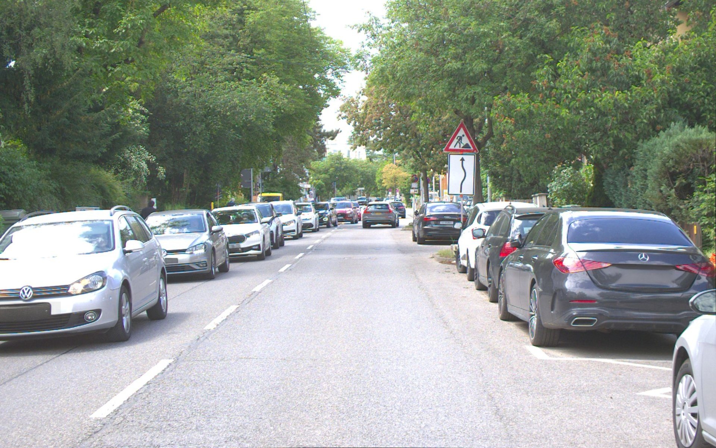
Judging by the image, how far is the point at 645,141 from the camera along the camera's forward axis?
25414 mm

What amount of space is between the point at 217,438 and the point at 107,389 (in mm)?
2546

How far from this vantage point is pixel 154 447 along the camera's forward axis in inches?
314

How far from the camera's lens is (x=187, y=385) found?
1059 centimetres

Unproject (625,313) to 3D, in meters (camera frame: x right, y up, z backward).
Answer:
(2.56, -0.89, -12.12)

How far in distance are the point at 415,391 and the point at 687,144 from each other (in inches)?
539

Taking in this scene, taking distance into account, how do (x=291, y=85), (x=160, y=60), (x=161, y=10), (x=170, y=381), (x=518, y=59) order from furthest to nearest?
(x=291, y=85), (x=160, y=60), (x=161, y=10), (x=518, y=59), (x=170, y=381)

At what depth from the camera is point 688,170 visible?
23.3 m

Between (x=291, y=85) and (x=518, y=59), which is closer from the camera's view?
(x=518, y=59)

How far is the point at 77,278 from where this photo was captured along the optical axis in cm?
1362

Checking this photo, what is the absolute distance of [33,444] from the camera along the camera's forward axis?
8164 millimetres

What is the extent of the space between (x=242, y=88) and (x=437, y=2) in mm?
37128

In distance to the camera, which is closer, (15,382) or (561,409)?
(561,409)

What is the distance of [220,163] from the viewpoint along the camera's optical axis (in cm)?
6710

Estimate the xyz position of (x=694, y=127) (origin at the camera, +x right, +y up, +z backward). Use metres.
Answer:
(6.48, 1.74, -24.46)

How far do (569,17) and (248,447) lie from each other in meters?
22.2

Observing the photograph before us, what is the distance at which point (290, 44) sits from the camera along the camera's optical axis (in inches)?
2872

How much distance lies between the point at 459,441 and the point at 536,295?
5.54m

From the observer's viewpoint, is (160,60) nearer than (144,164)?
Yes

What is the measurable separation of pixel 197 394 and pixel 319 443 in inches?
84.7

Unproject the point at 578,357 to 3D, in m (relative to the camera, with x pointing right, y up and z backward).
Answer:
(2.20, -1.35, -12.55)

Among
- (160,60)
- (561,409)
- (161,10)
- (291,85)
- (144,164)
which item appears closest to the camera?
(561,409)

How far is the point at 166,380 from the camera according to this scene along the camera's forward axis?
10.8 meters
